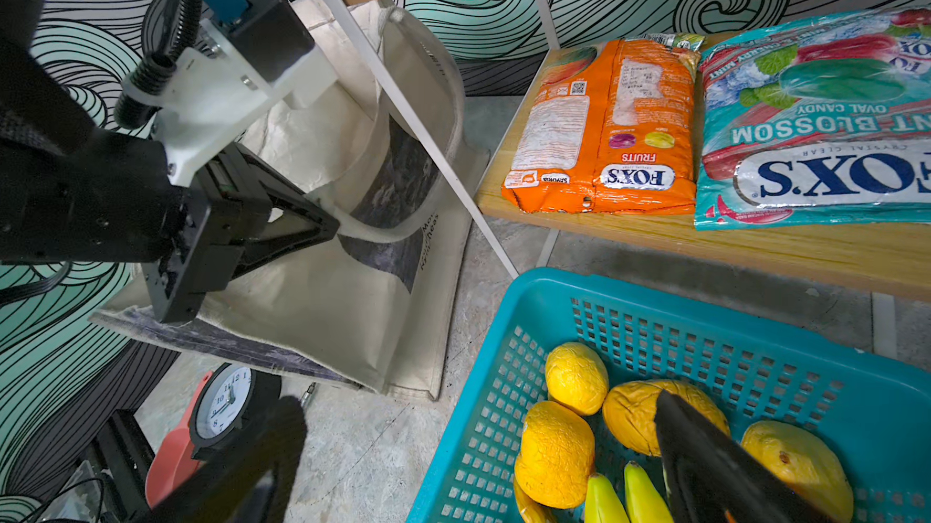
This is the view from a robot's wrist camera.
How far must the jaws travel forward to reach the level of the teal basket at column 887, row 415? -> Roughly 62 millimetres.
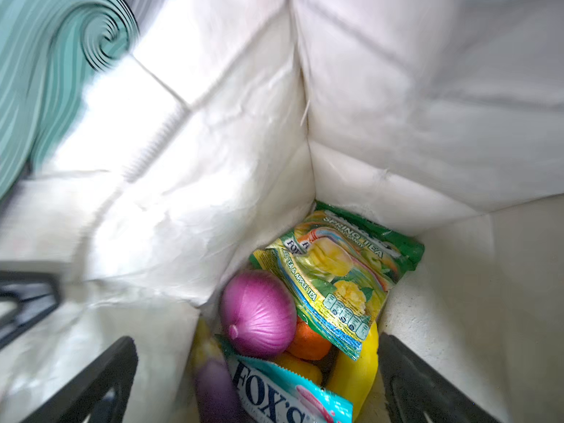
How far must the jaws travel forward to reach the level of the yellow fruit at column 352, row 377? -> Roughly 69 millimetres.
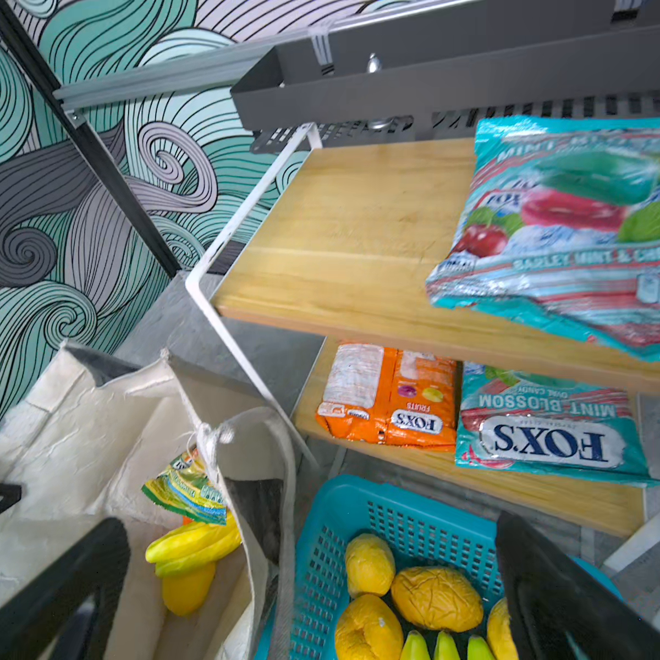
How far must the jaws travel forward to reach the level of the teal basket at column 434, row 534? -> Roughly 176 millimetres.
